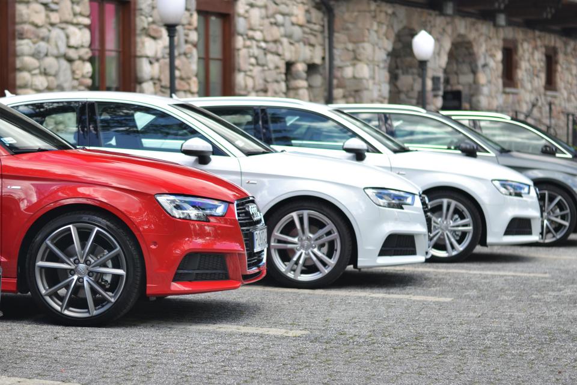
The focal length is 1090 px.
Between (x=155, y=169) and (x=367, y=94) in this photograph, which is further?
(x=367, y=94)

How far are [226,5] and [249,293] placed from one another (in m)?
12.1

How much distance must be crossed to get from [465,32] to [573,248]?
1568cm

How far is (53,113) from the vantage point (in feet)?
29.6

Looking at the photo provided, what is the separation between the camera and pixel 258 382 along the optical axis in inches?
209

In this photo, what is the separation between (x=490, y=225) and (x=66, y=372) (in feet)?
20.2

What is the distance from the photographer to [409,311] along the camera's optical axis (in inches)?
299

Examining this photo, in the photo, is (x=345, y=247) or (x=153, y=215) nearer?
(x=153, y=215)

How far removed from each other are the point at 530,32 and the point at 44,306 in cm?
2761

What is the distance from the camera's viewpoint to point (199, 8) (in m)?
19.0

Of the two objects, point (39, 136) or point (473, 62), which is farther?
point (473, 62)

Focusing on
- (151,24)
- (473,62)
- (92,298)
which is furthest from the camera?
(473,62)

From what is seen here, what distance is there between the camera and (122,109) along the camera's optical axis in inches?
347

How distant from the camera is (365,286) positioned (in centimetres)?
899

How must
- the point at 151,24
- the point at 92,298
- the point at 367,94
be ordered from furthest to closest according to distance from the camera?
the point at 367,94, the point at 151,24, the point at 92,298

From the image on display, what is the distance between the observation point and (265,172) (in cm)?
862

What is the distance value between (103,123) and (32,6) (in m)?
6.90

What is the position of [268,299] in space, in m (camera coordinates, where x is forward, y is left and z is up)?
(8.09, 0.15, -0.79)

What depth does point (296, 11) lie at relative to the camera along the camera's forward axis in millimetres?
21781

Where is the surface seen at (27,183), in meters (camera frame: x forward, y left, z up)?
(6.64, 1.60, 0.05)

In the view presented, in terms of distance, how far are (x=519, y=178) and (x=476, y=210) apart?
625mm

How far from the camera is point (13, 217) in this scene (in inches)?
262

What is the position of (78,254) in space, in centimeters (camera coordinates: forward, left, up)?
(661, 128, -37)
